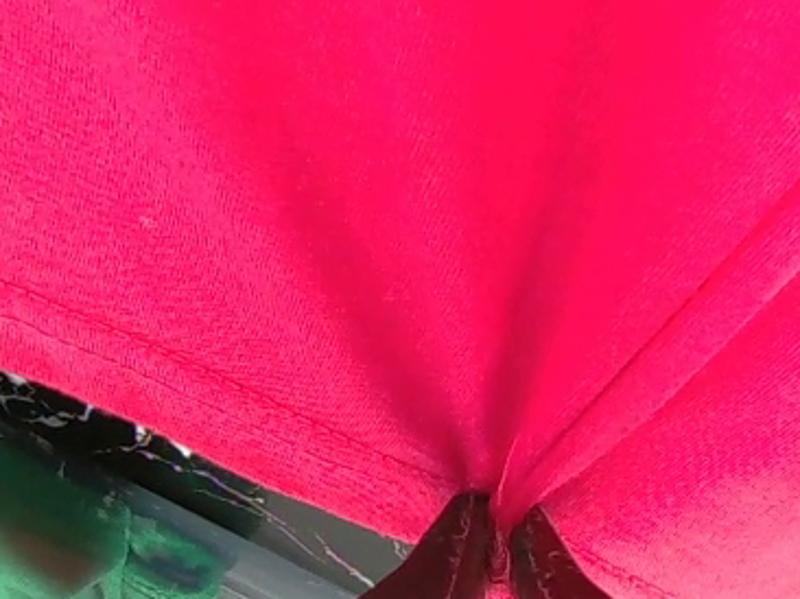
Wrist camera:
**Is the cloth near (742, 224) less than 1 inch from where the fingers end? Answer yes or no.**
no

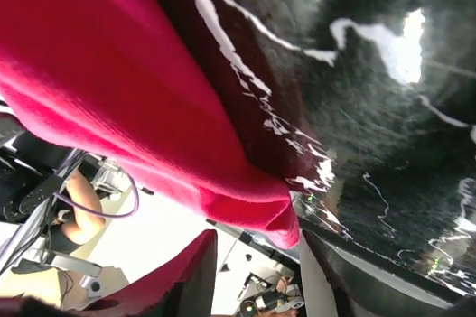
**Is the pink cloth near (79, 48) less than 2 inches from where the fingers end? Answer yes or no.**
no

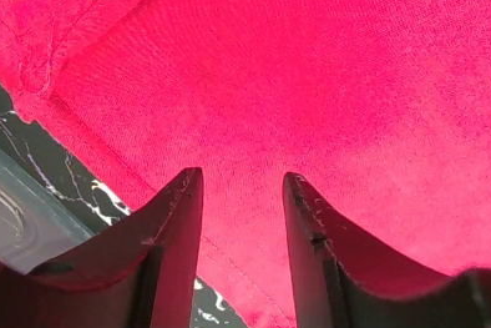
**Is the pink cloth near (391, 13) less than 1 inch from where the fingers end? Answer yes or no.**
no

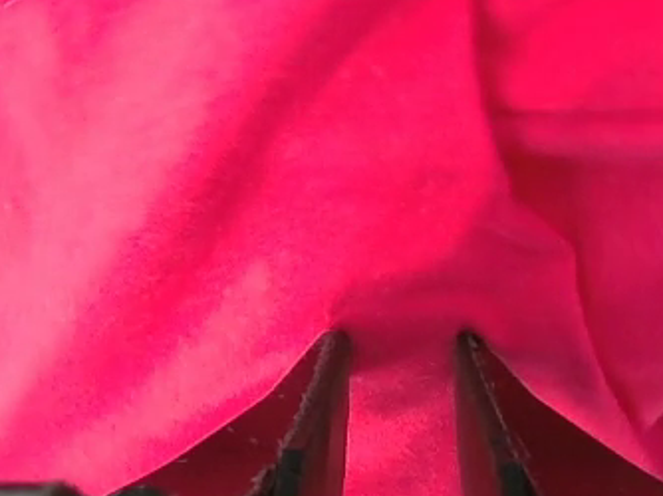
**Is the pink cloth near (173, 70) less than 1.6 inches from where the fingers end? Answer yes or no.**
no

